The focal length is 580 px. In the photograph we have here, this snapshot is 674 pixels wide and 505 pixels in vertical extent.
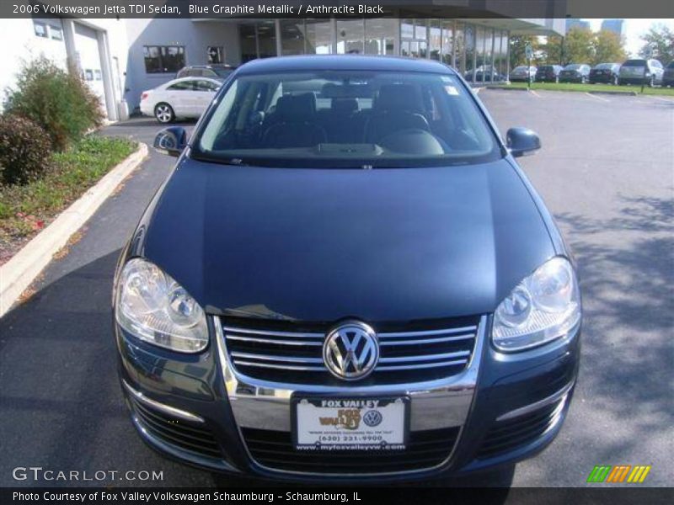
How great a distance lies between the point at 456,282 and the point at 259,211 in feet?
2.97

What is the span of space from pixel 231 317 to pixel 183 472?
37.2 inches

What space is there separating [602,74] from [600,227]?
124 ft

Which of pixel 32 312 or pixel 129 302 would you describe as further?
pixel 32 312

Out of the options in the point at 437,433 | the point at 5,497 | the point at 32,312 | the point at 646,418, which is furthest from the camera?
the point at 32,312

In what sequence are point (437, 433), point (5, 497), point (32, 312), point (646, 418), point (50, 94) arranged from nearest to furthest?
point (437, 433)
point (5, 497)
point (646, 418)
point (32, 312)
point (50, 94)

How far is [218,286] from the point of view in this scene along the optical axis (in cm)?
209

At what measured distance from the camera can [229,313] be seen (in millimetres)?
2031

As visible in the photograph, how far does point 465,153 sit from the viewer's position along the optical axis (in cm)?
313

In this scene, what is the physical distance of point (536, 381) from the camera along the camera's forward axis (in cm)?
208

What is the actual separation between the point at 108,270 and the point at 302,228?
2.94 meters

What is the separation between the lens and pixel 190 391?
2027 millimetres

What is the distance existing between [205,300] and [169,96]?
16187 millimetres

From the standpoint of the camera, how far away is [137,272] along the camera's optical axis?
89.1 inches

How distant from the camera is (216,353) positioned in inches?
79.3

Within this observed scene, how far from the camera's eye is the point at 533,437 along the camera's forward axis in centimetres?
218

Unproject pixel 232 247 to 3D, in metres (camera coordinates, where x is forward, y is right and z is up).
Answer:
(2.26, -0.41, 0.02)

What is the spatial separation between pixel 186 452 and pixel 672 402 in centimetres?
246

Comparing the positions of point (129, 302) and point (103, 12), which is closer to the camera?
point (129, 302)

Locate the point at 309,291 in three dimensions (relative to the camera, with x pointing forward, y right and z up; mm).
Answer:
(2041, -96, -137)

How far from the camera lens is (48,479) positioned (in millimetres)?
2498

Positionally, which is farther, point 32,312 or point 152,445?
point 32,312

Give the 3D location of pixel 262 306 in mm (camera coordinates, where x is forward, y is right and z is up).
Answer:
(2020, -258, -188)
